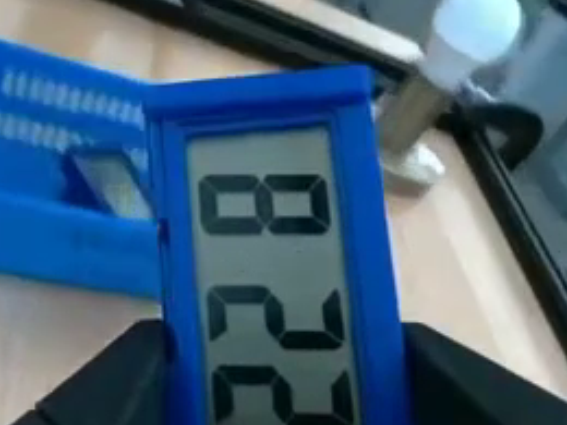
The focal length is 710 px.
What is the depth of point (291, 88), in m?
0.104
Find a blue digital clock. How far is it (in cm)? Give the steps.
Position in the image: (288, 419)
Edge pixels: (164, 303), (391, 280)
Span in pixels = sqrt((391 - 164)^2 + (303 - 280)^2) = 228 px
Actual span ≈ 3.2 cm
Depth = focal length * actual span / span in pixels = 710 * 3.2 / 228 = 10.0 cm
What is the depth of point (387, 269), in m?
0.099
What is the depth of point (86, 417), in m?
0.073
